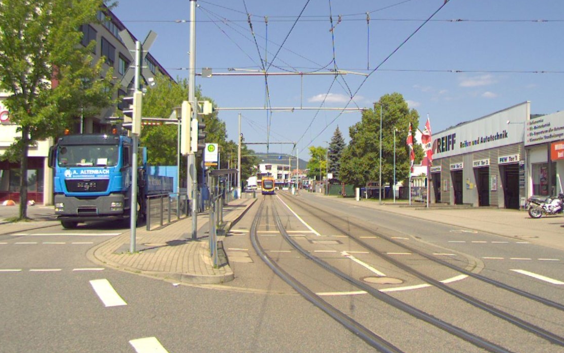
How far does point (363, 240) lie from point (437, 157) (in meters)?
37.3

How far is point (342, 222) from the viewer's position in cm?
2011

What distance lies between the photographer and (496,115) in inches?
1440

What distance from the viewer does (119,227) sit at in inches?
610

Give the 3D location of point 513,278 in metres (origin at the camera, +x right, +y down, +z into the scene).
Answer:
(3.86, 1.64, 8.61)

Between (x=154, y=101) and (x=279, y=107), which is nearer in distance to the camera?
(x=279, y=107)

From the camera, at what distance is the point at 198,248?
10.7m

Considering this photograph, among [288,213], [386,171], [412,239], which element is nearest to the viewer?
[412,239]

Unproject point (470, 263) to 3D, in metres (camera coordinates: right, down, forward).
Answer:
(3.75, 1.68, 10.24)

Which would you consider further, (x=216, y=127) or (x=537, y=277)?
(x=216, y=127)

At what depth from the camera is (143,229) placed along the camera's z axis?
1392 centimetres

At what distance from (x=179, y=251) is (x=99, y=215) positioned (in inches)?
269

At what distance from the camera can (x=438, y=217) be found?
81.5 ft

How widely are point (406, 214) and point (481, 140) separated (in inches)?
586

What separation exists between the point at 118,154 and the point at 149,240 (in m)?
4.87

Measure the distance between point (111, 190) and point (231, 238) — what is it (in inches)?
194

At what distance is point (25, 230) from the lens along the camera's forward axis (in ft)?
47.0

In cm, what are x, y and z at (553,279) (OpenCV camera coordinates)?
(447, 163, 853)

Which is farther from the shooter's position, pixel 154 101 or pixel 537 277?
pixel 154 101

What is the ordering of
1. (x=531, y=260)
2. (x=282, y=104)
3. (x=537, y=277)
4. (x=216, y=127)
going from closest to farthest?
1. (x=537, y=277)
2. (x=531, y=260)
3. (x=282, y=104)
4. (x=216, y=127)

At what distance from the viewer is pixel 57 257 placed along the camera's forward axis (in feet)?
30.0

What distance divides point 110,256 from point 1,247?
2.87 meters

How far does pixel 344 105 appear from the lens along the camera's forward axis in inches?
909
